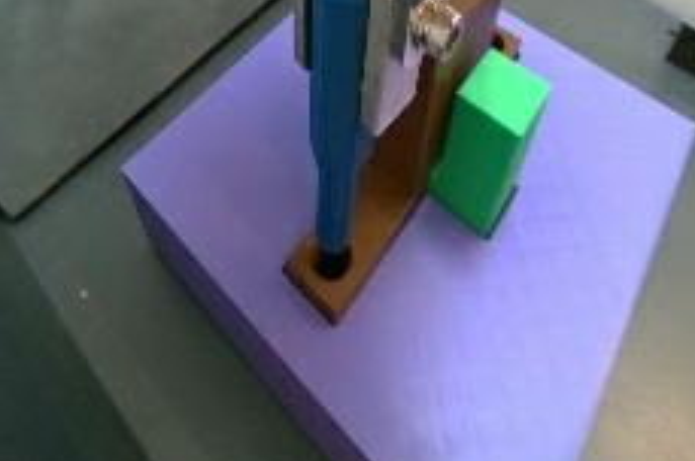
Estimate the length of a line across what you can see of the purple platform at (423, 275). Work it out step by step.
Actual span ~ 24.0 cm
Endpoints: (283, 402), (629, 89)
Span in pixels = sqrt((629 - 283)**2 + (402 - 89)**2) = 467 px
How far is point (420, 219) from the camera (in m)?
0.238
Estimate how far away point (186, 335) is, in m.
0.265
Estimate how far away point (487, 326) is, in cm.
20.9
